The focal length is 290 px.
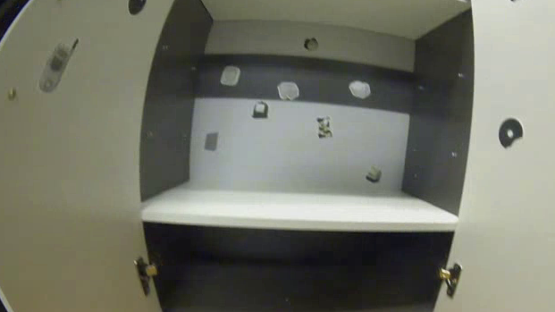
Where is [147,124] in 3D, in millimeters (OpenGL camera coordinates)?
(-193, 59, -390)

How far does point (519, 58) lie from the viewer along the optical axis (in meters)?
0.247

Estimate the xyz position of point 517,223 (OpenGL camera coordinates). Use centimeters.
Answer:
(25.6, -7.3, -21.8)

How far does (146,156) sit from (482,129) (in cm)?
48.0

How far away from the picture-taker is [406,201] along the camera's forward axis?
0.491m

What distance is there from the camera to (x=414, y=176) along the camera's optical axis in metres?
0.550

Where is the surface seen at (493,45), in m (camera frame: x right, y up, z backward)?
(0.290, 0.205, -0.300)

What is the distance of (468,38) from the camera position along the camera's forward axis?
0.379 meters

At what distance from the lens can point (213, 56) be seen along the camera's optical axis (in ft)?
2.024

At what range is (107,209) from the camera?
0.891 feet

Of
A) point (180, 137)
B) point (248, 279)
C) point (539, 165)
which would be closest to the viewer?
point (539, 165)

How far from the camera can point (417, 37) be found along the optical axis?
593 mm

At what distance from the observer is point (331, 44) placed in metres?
0.617

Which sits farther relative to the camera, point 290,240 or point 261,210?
point 290,240

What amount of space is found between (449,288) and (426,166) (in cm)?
27.9

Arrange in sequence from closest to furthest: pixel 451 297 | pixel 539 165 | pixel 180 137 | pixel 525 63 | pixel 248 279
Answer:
pixel 539 165, pixel 525 63, pixel 451 297, pixel 248 279, pixel 180 137

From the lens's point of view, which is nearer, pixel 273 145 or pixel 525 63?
pixel 525 63

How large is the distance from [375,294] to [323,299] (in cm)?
9.6

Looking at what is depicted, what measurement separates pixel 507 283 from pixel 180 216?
16.46 inches

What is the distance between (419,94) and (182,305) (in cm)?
65.7

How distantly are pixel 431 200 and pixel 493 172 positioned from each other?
0.205 meters

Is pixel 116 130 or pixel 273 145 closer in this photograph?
pixel 116 130

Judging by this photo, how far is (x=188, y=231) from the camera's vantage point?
58.9 centimetres
